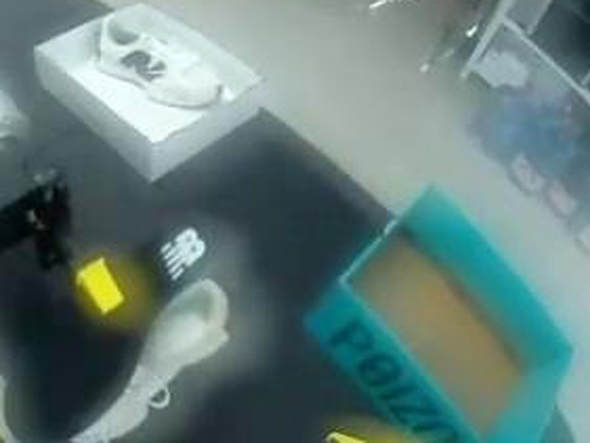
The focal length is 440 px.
nearer the camera? the shoe at [169, 351] or the teal shoebox at [448, 328]

The shoe is the nearer one.

nearer the camera? the white box at [82, 87] or the surface at [137, 95]

The white box at [82, 87] is the nearer one.

nearer the camera? the surface at [372, 59] or the surface at [399, 383]

The surface at [399, 383] is the nearer one.

